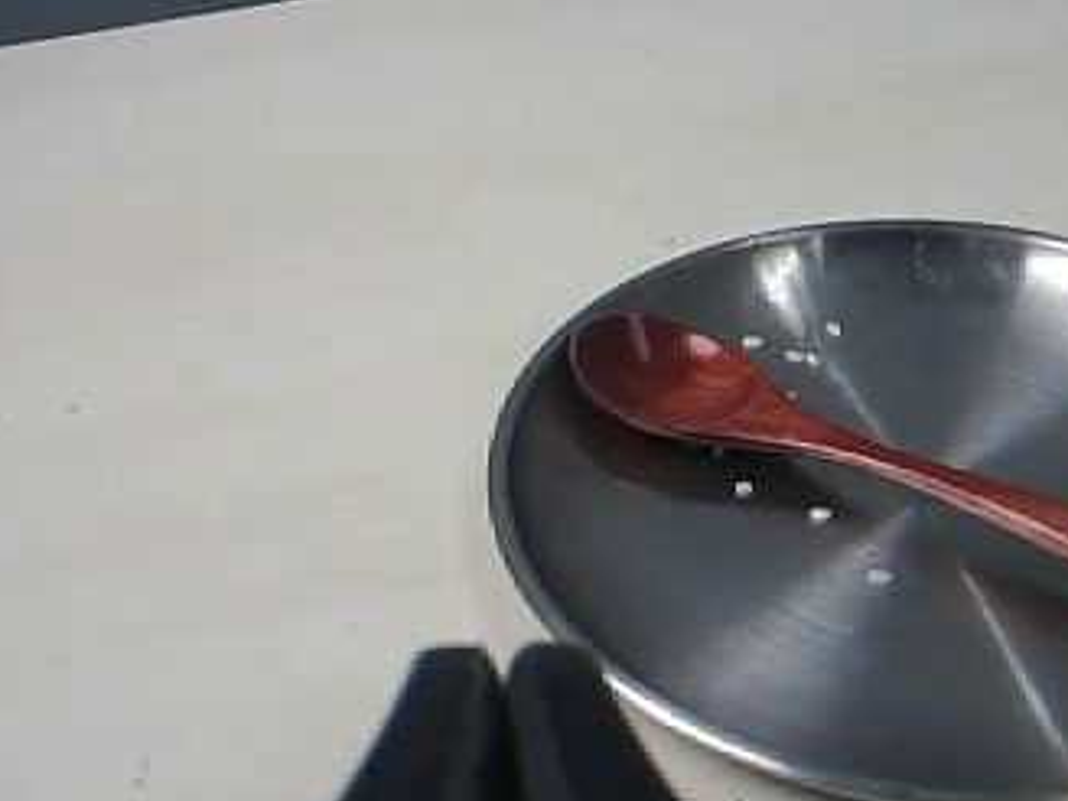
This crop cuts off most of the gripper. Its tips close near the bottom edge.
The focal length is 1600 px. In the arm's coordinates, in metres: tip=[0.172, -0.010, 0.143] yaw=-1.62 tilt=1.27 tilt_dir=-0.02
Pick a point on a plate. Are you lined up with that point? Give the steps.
Plate: at (831, 626)
Where the gripper would land, going straight down: below the picture
Error right in the picture ≈ 0.061 m
Error up in the picture ≈ 0.160 m
Picture right, in the arm's axes = (cos(yaw), sin(yaw)) = (cos(-1.62), sin(-1.62)) = (-0.049, -0.999)
Picture up, in the arm's axes = (-sin(yaw), cos(yaw)) = (0.999, -0.049)
Move = error right × picture right + error up × picture up = 0.061 × (-0.049, -0.999) + 0.160 × (0.999, -0.049) = (0.157, -0.069) m
New position = tip + move = (0.172, -0.010) + (0.157, -0.069) = (0.329, -0.079) m
Length of the move = √(0.157² + (-0.069)²) = 0.171 m
Lined up (within 0.02 m)? 0.171 ≥ 0.02, so no
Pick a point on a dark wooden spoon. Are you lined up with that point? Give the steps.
Dark wooden spoon: at (665, 379)
Where the gripper would land, going straight down: below the picture
Error right in the picture ≈ 0.032 m
Error up in the picture ≈ 0.240 m
Picture right, in the arm's axes = (cos(yaw), sin(yaw)) = (cos(-1.62), sin(-1.62)) = (-0.049, -0.999)
Picture up, in the arm's axes = (-sin(yaw), cos(yaw)) = (0.999, -0.049)
Move = error right × picture right + error up × picture up = 0.032 × (-0.049, -0.999) + 0.240 × (0.999, -0.049) = (0.238, -0.044) m
New position = tip + move = (0.172, -0.010) + (0.238, -0.044) = (0.410, -0.054) m
Length of the move = √(0.238² + (-0.044)²) = 0.242 m
Lined up (within 0.02 m)? 0.242 ≥ 0.02, so no
